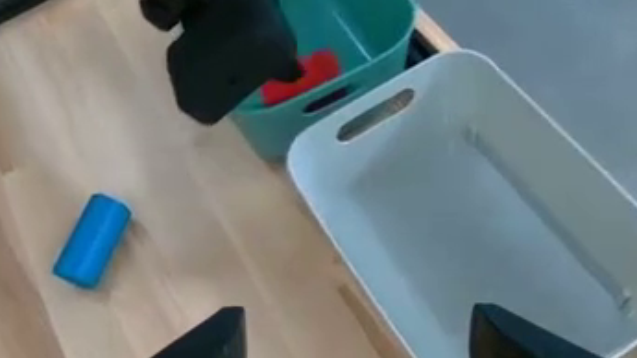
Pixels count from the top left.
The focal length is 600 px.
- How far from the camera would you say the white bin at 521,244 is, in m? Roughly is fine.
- roughly 0.39 m
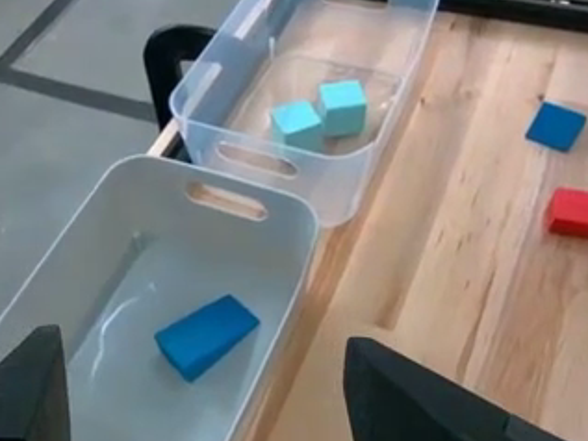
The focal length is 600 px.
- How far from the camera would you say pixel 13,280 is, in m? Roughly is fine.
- roughly 1.39 m
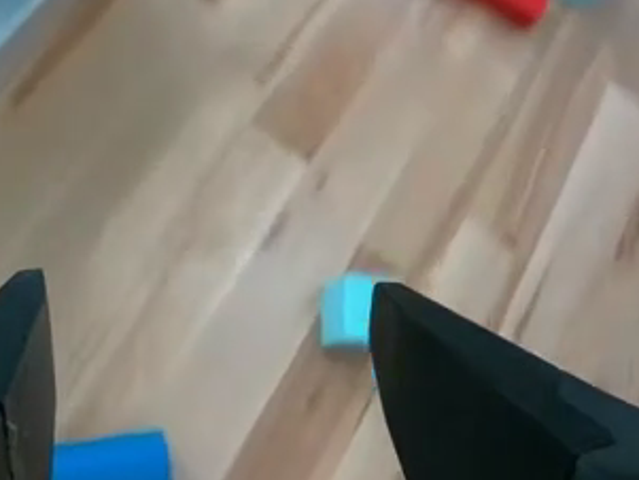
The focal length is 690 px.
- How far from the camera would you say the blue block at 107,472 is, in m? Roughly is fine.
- roughly 0.26 m
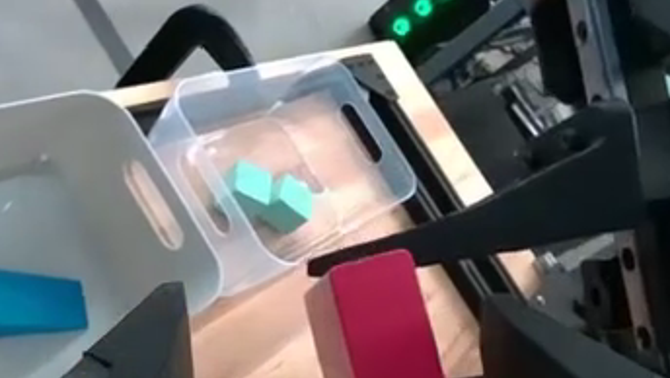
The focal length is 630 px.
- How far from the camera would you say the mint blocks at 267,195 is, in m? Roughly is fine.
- roughly 0.48 m
